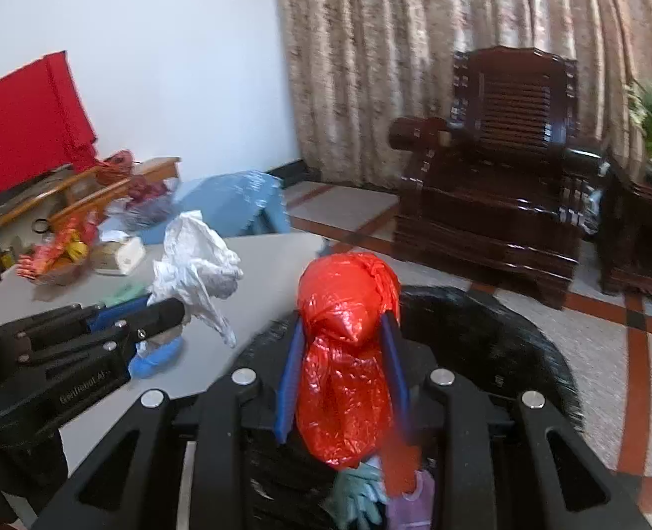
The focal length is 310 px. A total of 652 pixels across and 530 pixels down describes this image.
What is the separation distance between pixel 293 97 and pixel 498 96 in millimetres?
1732

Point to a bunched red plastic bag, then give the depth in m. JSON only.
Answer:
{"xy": [345, 358], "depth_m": 0.111}

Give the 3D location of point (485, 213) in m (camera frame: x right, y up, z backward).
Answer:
(0.565, 0.179, -0.973)

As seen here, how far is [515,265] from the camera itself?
3.146ft

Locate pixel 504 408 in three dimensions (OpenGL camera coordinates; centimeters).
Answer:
(4.7, -4.0, -6.6)

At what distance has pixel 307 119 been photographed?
2.365 metres

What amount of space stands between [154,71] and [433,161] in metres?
1.840

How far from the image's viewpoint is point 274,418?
0.227 feet

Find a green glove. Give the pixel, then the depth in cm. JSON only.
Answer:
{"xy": [360, 493], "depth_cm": 34.3}

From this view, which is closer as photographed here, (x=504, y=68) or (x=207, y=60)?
(x=504, y=68)

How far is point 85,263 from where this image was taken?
0.573 meters

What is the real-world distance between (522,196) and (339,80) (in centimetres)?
161.6

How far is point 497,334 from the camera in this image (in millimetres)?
278

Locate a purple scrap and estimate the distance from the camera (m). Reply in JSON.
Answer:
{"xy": [415, 503], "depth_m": 0.309}

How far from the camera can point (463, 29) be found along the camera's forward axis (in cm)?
123.4

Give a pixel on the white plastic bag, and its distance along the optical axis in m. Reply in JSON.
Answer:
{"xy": [198, 268], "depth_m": 0.165}

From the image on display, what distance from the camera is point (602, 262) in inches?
37.83

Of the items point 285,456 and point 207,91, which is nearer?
point 285,456

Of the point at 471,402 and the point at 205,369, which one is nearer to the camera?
the point at 471,402

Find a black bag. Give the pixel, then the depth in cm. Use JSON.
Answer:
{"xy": [507, 343], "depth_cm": 26.7}

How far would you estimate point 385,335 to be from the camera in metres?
0.105

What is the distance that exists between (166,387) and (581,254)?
5.451 feet
